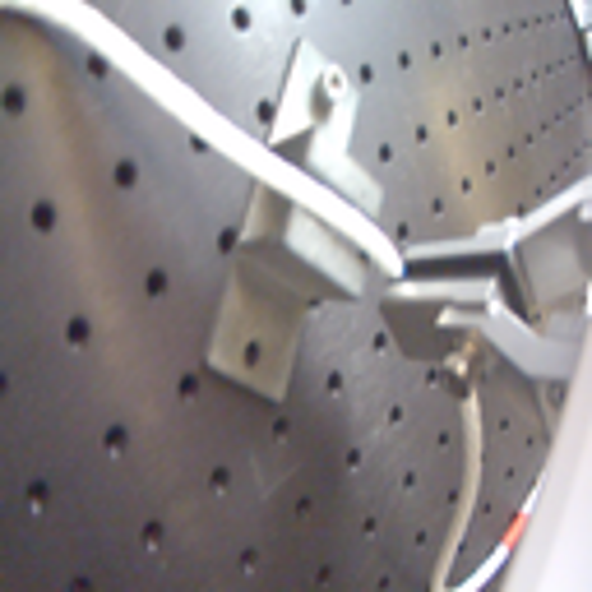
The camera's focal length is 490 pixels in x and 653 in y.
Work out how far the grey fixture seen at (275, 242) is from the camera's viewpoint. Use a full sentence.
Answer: Along the camera's viewing axis, the grey fixture seen at (275, 242) is 12.7 centimeters out.
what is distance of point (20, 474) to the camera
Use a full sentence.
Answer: From the viewpoint of this photo, point (20, 474) is 10.8 centimeters away.
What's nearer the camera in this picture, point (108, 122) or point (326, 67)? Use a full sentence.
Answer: From the camera's viewpoint, the closer of point (108, 122) and point (326, 67) is point (108, 122).
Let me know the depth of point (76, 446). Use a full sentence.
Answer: The camera depth at point (76, 446) is 11.7 centimeters.
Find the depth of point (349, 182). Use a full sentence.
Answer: From the lens, point (349, 182) is about 13.5 centimeters away.
